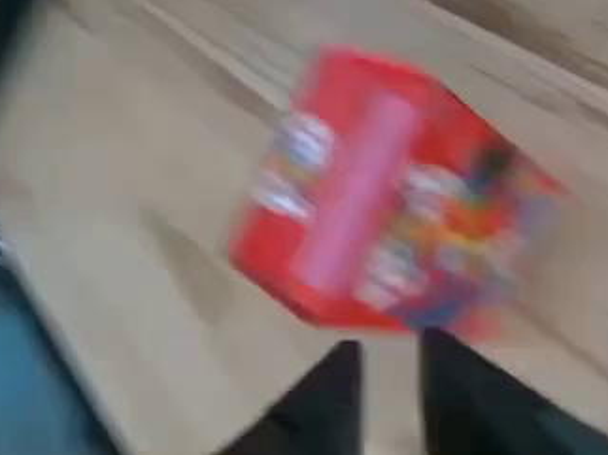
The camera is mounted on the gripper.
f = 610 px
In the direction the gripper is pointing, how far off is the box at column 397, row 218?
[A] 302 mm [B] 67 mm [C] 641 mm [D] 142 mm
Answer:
[B]
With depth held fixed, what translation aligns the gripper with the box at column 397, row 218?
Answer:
Right 8 mm and up 4 mm.
